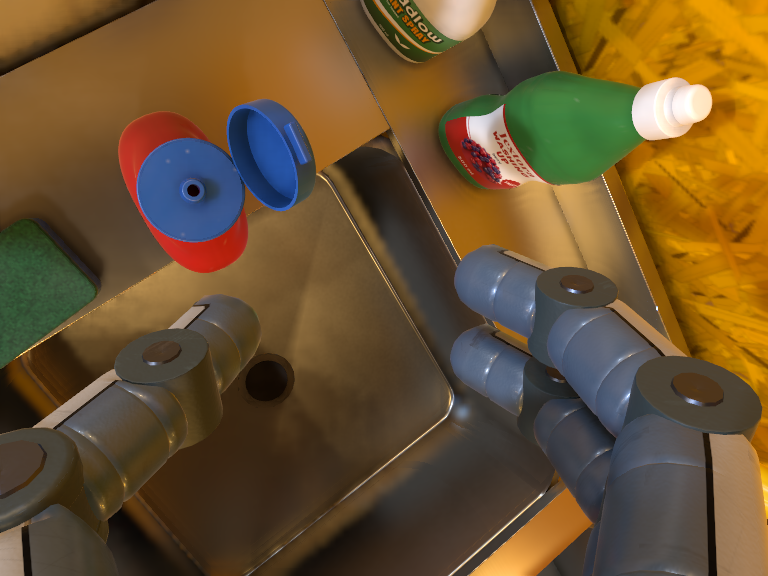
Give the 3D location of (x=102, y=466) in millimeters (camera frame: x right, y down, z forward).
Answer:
(-40, 25, 79)

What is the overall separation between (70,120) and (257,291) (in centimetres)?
32.5

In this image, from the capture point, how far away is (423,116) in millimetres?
467

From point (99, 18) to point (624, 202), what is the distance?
16.57 inches

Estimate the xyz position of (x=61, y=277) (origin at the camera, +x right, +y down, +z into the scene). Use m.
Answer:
(-0.205, -0.007, 0.357)

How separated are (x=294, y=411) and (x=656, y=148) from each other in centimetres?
50.1

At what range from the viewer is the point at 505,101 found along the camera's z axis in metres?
0.378

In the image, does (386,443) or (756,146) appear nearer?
(756,146)

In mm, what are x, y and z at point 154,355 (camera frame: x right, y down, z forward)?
(-39, 11, 95)

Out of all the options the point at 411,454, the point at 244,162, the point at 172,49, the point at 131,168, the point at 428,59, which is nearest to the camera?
the point at 244,162

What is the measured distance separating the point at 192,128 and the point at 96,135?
168mm

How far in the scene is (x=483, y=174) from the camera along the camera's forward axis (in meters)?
0.451

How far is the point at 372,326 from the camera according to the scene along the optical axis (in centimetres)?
73.3

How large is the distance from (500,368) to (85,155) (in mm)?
367

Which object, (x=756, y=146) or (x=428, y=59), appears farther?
(x=428, y=59)

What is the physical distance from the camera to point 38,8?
0.324 metres

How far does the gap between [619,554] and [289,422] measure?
2.244 ft

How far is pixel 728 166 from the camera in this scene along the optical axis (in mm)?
385

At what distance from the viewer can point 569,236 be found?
21.15 inches

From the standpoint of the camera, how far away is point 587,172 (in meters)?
0.361

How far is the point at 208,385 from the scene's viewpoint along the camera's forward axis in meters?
0.098

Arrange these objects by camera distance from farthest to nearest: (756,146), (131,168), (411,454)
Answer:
1. (411,454)
2. (756,146)
3. (131,168)
